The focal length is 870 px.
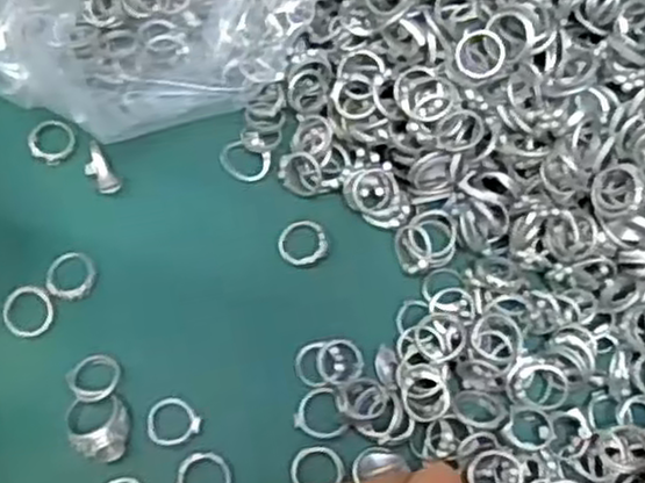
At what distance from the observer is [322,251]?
1.280ft

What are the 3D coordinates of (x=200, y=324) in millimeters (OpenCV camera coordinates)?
(-54, 37, 383)

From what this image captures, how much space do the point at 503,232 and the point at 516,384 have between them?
67mm

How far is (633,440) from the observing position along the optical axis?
360 mm

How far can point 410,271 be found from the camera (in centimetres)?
38.9

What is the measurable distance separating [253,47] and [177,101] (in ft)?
0.164

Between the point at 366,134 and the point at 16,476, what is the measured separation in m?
0.208

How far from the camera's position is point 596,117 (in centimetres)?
36.5

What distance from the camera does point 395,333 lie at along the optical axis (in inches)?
15.04

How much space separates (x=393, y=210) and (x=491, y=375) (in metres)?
0.084

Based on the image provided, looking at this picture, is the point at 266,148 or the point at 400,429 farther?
the point at 266,148

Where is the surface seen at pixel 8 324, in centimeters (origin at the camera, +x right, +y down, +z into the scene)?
(-13.6, 3.6, 37.2)

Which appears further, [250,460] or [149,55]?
[149,55]

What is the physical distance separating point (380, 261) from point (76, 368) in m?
0.141

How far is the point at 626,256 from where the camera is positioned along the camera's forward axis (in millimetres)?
374

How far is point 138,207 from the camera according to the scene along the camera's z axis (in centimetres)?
39.8

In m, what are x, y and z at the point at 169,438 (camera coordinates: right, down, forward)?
(-0.065, 0.083, 0.364)

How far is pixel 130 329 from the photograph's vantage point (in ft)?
1.251

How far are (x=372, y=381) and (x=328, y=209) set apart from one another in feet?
0.265

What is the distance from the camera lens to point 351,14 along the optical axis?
39.2 cm
